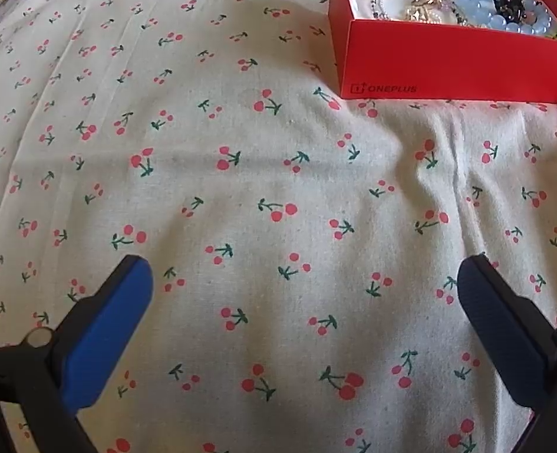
What depth would a depth sensor at the camera report for the spot at pixel (393, 125)? A rough figure will do.
195 millimeters.
Find the distance between the cherry-print bedspread located at (230, 199) and the red open box located at (460, 69). A rough figure will do.
149 millimeters.
what is distance between the spot at pixel (187, 217) and the spot at pixel (269, 61)
A rough figure will do.
105 millimeters.
Checking: how far is the cherry-print bedspread located at (230, 199) from my camera right now? A rough figure will do.
180 millimeters.
If I'm looking through this camera, how far away is the red open box located at (460, 69)? A rough figure will do.
176 millimeters.
Estimate the distance from the camera to the spot at pixel (406, 137). A rough figure will do.
193 millimeters.
How far away from the viewer does the spot at pixel (269, 61) sit? A rough figure will do.
201 millimeters.
How far into the scene is the spot at pixel (333, 210), counting from the camera? A rough figure will do.
180 millimeters.
